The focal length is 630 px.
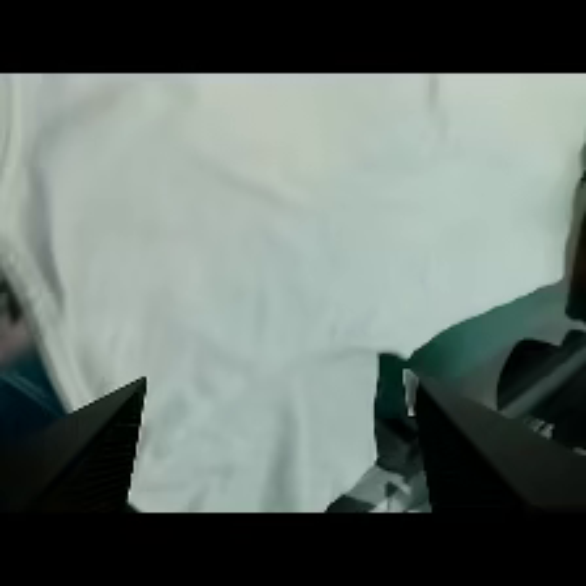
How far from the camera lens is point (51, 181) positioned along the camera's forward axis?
0.271m

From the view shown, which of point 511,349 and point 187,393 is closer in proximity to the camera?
point 187,393

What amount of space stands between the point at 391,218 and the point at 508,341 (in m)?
0.408

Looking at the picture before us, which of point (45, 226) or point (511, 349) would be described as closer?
point (45, 226)

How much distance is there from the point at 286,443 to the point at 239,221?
158 millimetres

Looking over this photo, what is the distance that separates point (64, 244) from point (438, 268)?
32.9 centimetres

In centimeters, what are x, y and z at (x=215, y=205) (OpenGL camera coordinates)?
(-3.1, 5.2, -33.5)

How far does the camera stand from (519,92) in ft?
1.889

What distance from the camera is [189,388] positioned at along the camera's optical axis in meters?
0.350

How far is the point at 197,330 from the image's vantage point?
0.345 meters

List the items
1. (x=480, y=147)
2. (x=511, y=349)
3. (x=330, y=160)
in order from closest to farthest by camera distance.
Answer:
(x=330, y=160) → (x=480, y=147) → (x=511, y=349)

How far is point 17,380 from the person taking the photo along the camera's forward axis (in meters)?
0.283

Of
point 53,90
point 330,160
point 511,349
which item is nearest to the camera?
point 53,90

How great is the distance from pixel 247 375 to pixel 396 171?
185mm

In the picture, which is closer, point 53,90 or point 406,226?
point 53,90

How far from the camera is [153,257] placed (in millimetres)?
317

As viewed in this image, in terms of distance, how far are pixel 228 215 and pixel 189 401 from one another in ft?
0.347

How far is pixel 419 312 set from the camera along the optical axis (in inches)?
19.61

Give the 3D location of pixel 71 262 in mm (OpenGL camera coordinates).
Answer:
(-92, 18, -287)

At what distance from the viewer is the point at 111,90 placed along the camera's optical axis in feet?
0.913

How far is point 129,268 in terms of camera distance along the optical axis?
0.310 meters

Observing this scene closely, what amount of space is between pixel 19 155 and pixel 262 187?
0.136 m

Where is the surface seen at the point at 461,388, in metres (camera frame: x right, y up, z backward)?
(0.213, -0.096, -0.709)
